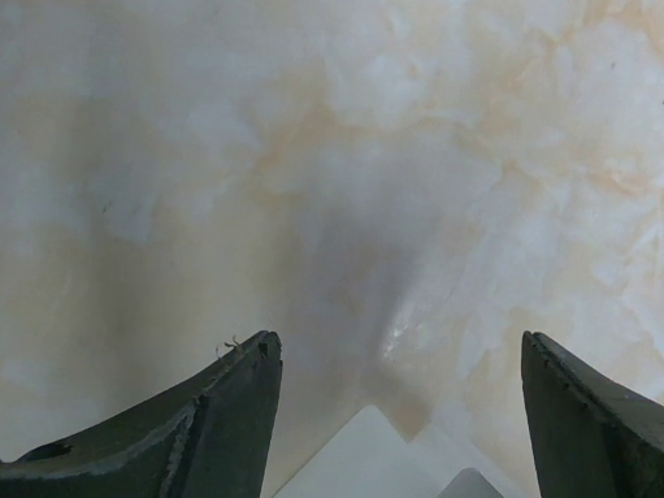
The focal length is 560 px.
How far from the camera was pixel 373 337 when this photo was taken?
185 millimetres

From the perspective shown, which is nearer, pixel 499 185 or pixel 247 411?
pixel 247 411

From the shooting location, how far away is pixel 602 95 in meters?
0.193

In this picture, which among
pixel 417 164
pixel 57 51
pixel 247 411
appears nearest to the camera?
pixel 247 411

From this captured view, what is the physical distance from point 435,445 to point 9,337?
0.136m

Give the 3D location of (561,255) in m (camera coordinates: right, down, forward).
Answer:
(0.084, 0.002, 0.196)

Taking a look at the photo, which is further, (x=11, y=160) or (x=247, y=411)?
(x=11, y=160)

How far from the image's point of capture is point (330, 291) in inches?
7.09

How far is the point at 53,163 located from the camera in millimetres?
161

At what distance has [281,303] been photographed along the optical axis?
17.7 cm

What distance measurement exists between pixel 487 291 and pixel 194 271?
97 mm

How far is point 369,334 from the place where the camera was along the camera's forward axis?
0.184 meters

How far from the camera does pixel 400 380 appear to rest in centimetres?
18.8

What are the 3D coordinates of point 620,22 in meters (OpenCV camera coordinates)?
(0.102, -0.081, 0.191)

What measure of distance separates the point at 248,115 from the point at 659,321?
0.173 meters

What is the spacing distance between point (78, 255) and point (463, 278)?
11.8 centimetres

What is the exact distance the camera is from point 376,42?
175 mm

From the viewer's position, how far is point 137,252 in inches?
6.58

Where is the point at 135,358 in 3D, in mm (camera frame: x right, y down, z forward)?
(-57, 32, 170)

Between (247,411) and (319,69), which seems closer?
(247,411)

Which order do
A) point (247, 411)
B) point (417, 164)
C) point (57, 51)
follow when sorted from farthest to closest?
point (417, 164) → point (57, 51) → point (247, 411)

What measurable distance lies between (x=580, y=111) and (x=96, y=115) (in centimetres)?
15.4

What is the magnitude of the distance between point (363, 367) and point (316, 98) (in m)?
0.087
